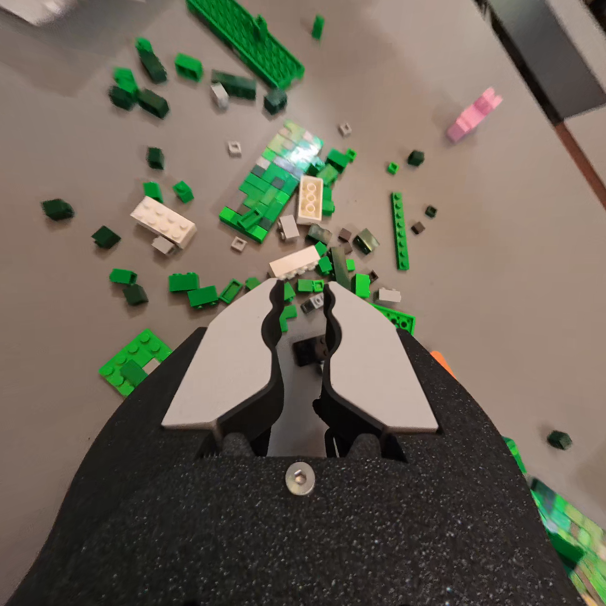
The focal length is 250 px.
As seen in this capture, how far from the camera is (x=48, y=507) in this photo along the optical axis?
0.411ft

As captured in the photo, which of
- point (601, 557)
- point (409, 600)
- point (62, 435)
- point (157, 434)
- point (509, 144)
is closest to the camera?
point (409, 600)

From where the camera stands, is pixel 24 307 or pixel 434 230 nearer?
pixel 24 307

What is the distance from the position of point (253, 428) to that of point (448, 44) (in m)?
0.382

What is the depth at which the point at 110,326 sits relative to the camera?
147mm

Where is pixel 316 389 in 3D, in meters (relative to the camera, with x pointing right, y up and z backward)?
(0.009, -0.056, -0.164)

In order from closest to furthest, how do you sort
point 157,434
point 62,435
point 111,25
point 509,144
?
point 157,434, point 62,435, point 111,25, point 509,144

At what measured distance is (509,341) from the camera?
201mm

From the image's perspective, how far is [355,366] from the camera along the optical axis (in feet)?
0.257

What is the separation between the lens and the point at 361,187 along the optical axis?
201mm

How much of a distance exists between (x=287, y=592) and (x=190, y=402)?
44mm

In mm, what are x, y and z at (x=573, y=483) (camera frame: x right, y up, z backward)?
(199, -133, -187)

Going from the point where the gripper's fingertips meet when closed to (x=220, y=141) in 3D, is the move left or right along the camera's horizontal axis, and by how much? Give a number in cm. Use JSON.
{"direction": "left", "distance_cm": 6.0}

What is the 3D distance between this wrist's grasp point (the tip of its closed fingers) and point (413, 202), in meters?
0.134

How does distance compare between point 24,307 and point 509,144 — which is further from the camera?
point 509,144

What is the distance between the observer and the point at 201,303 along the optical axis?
0.499ft

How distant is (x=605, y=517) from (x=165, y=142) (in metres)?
0.413

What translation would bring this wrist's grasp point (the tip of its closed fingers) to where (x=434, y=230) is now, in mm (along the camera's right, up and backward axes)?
(108, 49, -64)

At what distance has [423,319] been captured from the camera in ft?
0.622

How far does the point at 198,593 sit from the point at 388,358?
2.60 inches

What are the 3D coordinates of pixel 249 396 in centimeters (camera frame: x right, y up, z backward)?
(-1.5, -2.5, -6.9)

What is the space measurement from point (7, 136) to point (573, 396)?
435mm

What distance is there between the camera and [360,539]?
0.042 metres

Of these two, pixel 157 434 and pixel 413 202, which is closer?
pixel 157 434

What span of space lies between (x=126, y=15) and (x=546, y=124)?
0.388m

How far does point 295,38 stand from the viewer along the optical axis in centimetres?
21.5

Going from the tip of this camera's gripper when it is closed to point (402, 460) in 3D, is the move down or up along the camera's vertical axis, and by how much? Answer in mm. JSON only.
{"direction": "down", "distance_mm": 45}
